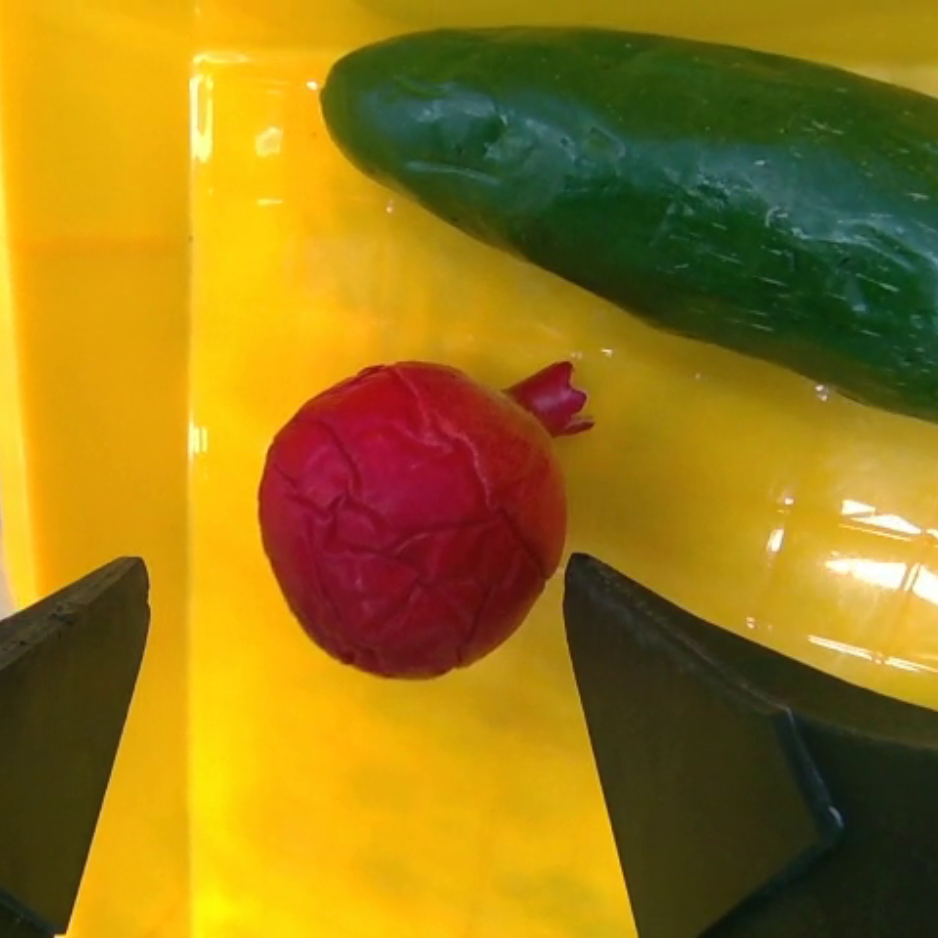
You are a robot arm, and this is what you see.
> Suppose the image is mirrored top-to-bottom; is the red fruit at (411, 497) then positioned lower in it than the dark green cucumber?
no
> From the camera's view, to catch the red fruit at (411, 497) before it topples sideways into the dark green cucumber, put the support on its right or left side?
right
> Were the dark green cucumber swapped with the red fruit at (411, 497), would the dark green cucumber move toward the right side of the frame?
no
